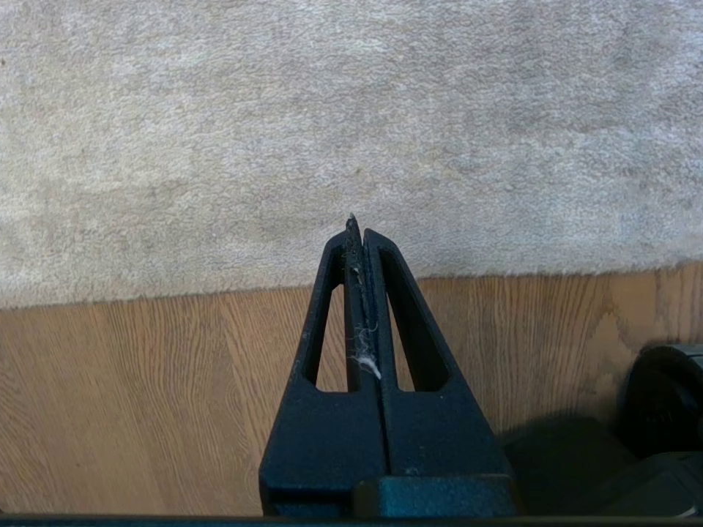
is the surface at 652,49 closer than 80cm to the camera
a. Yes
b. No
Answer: a.
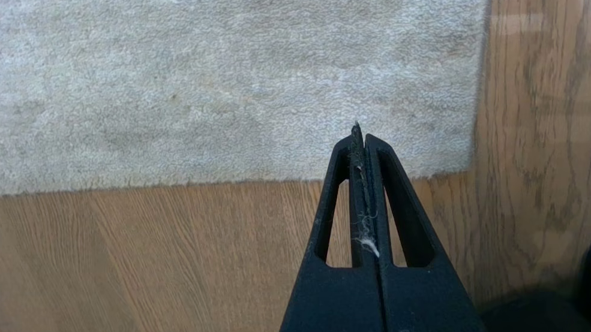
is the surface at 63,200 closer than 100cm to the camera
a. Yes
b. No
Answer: a.
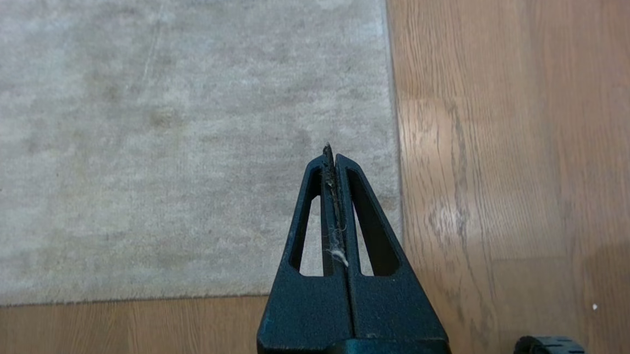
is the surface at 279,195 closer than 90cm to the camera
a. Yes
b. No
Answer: a.
